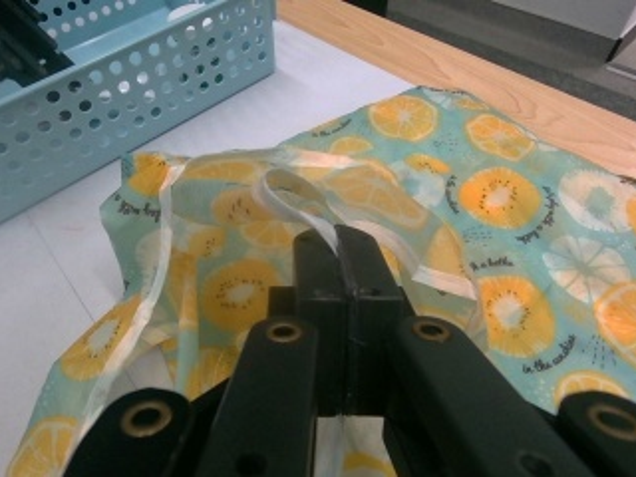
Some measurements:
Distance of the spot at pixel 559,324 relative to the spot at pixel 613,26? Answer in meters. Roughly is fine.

1.55 m or so.

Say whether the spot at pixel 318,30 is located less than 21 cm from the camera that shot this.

no

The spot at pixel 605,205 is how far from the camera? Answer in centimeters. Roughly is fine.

Roughly 27 cm.

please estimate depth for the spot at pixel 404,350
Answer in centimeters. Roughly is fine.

7 cm or so.

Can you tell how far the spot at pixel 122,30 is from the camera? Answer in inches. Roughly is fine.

Depth: 18 in.

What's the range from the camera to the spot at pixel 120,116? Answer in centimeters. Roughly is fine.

31 cm from the camera.

